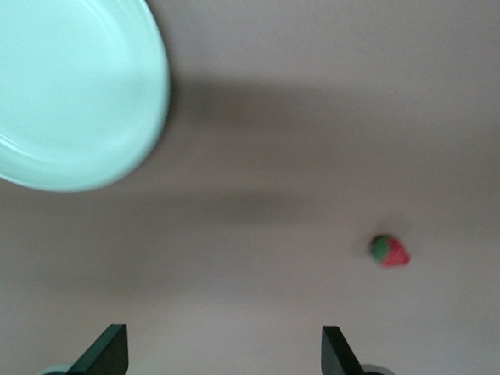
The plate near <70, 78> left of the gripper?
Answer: yes
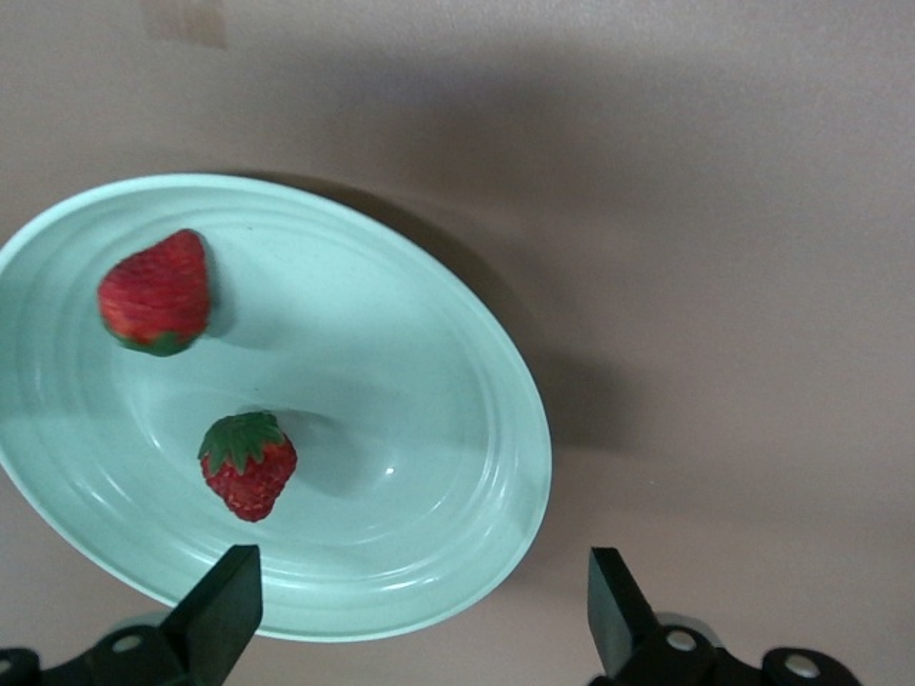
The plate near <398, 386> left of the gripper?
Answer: yes
